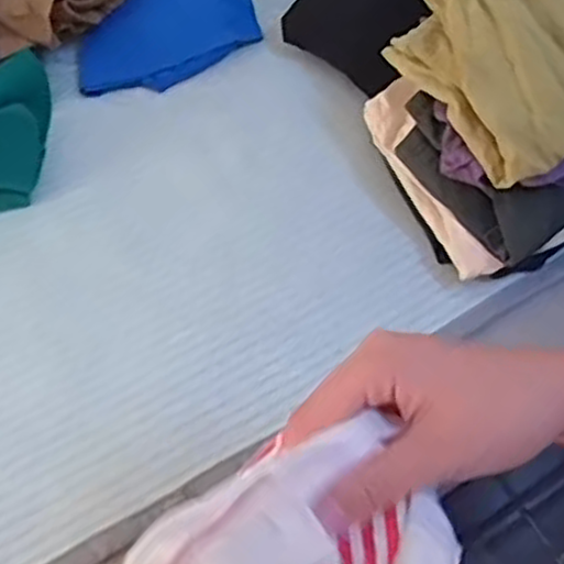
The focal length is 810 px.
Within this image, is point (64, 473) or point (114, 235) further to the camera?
point (114, 235)

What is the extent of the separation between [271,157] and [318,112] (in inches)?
2.31

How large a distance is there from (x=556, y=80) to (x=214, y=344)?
317 mm

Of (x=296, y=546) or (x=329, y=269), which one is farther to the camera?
(x=329, y=269)

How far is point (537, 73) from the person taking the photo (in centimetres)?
52.6

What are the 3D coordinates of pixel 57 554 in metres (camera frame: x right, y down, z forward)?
(-0.137, 0.167, 0.560)

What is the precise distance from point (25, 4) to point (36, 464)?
0.393m

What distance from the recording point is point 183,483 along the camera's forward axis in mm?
573

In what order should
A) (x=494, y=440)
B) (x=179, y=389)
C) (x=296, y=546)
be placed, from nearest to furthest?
(x=296, y=546), (x=494, y=440), (x=179, y=389)

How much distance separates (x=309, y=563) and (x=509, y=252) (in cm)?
34.6

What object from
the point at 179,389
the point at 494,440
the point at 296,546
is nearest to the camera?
the point at 296,546

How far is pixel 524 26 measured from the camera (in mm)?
536

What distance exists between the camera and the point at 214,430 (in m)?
0.595

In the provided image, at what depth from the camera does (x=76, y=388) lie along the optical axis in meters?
0.625

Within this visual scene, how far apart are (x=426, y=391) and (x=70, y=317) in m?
0.396

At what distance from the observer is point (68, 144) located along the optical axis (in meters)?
0.718

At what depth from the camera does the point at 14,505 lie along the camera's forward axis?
0.589m

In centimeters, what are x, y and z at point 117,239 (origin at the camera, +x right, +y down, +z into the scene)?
(-13.0, -3.6, 67.2)

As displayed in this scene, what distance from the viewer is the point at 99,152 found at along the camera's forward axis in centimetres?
71.0

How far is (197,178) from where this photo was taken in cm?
67.8

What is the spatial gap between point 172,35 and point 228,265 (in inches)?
9.76

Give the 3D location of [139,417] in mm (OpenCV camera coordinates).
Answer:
(-98, 92, 610)

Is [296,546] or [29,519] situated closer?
[296,546]
